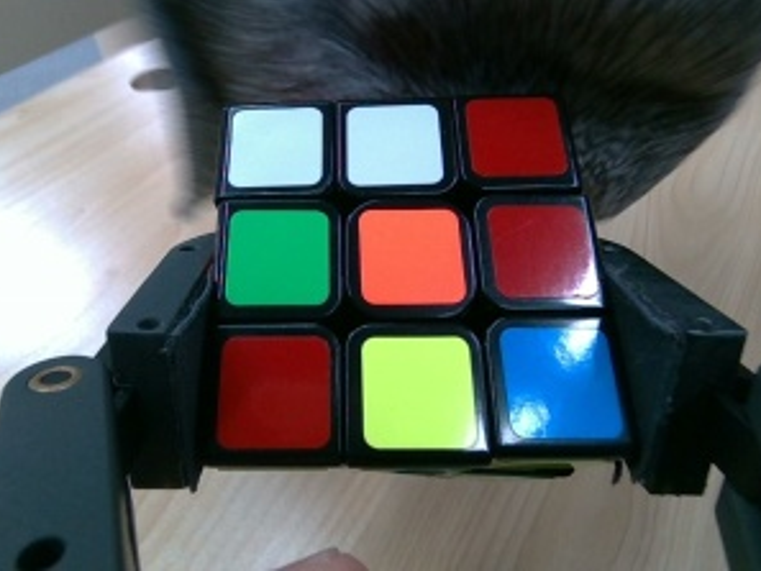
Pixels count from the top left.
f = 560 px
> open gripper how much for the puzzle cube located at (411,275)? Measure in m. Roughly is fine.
0.06
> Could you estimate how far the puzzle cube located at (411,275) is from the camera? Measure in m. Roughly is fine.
0.09
